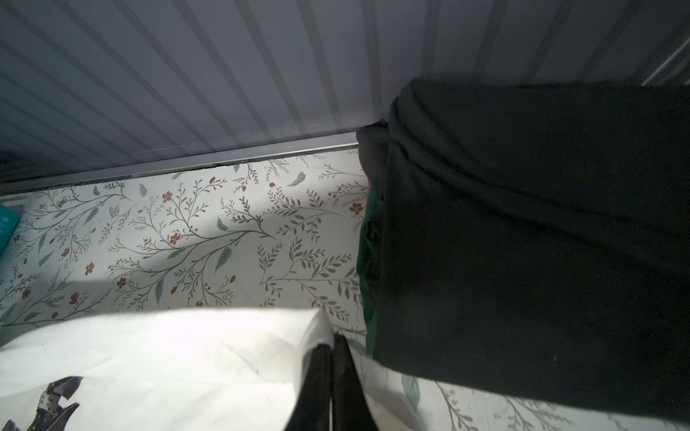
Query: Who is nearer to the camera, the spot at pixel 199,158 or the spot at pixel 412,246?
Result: I'd say the spot at pixel 412,246.
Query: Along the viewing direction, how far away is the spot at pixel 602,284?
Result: 14 centimetres from the camera.
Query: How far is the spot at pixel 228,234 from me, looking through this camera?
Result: Somewhere near 32 centimetres.
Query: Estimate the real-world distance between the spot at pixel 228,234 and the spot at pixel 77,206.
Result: Around 32 centimetres.
